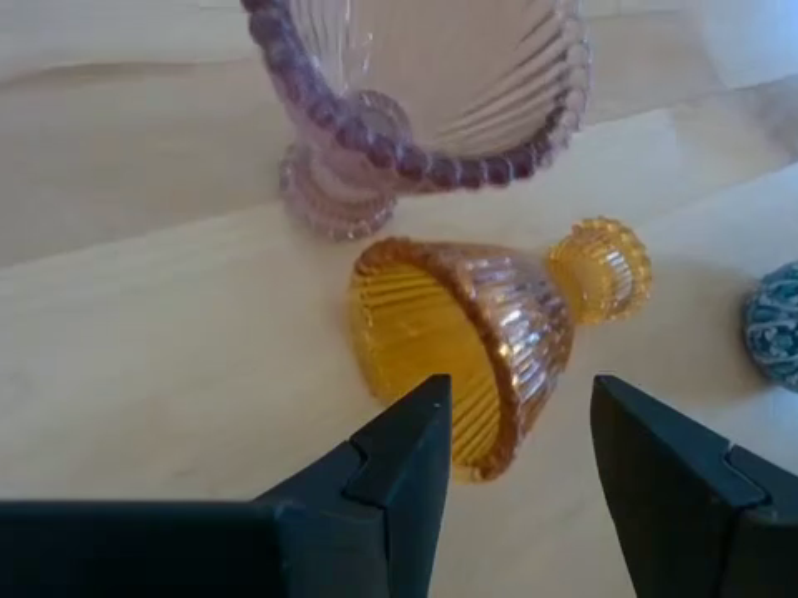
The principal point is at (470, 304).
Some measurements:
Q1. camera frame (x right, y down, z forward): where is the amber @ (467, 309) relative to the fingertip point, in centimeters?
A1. (-1.1, -1.8, 1.5)

